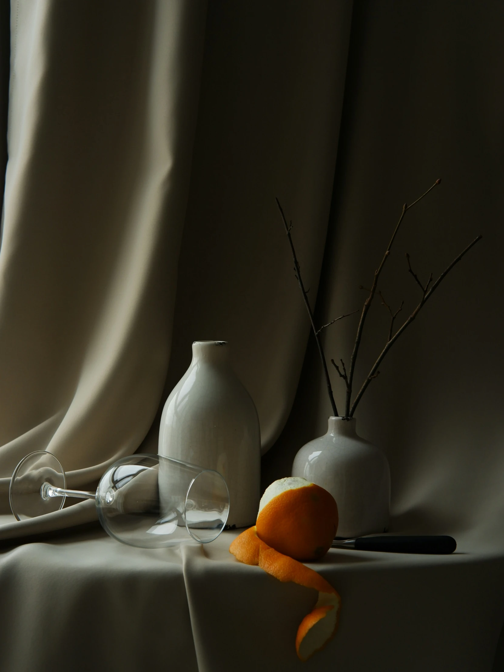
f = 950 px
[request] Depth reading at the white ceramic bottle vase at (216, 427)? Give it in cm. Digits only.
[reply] 94.5
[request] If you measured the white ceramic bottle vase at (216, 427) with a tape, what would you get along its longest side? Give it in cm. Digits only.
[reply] 19.2
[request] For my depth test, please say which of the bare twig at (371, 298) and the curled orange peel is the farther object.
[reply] bare twig
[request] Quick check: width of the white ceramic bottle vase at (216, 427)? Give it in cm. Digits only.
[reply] 10.4
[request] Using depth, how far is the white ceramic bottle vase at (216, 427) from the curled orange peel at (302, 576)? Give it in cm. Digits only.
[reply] 19.5
